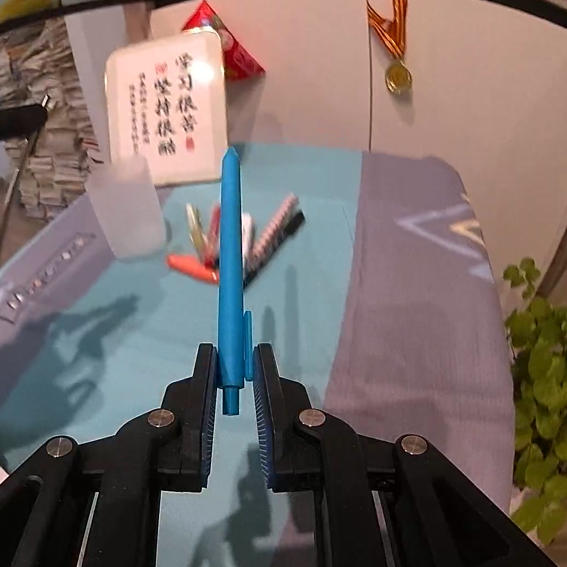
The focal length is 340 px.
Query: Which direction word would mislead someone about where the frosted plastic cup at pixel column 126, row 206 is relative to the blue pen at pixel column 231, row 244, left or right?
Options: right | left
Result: right
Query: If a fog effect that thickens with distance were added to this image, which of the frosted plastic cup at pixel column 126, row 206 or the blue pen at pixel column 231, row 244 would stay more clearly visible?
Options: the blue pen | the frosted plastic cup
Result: the blue pen
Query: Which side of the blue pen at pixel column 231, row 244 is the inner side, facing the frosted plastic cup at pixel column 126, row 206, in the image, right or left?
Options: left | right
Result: left
